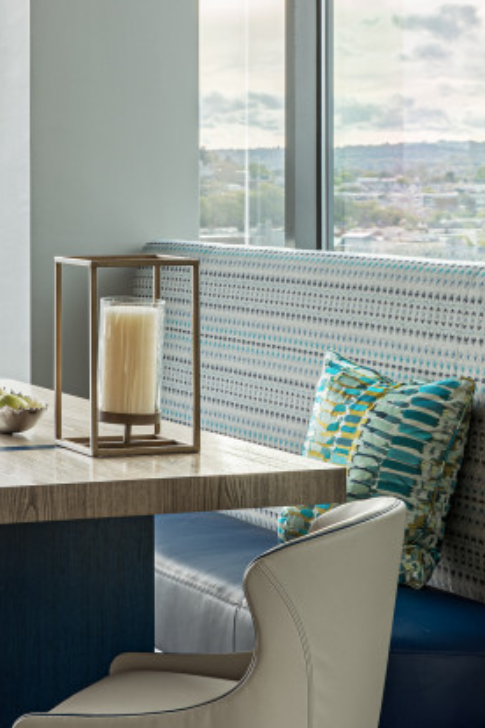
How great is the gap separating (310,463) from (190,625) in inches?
29.8

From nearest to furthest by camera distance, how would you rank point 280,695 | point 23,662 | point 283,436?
point 280,695
point 23,662
point 283,436

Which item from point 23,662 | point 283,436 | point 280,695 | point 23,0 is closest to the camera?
point 280,695

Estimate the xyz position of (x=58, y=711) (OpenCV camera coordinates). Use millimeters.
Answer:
(-266, 499, 2707)

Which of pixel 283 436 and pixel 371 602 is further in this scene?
pixel 283 436

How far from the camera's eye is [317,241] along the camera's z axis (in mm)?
4833

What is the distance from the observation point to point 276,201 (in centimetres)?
500

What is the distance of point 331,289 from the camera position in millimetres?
4100

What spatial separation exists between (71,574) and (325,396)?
0.75 m

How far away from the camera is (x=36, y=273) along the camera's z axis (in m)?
4.99

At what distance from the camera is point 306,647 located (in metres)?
2.62

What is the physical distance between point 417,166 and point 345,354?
0.59m

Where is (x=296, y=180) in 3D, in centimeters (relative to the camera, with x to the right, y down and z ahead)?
(14, -48, 488)

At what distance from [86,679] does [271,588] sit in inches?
33.1

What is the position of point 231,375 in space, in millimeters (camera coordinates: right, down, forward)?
(-28, 27, 4514)

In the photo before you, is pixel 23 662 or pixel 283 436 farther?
pixel 283 436

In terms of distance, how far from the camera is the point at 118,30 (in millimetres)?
5052

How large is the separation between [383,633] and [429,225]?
1.73 meters

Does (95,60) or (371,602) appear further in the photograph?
(95,60)

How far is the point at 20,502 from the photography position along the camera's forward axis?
2841 millimetres

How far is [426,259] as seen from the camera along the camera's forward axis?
159 inches

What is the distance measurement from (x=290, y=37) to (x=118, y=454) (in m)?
2.04

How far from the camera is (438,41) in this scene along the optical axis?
4.29 meters
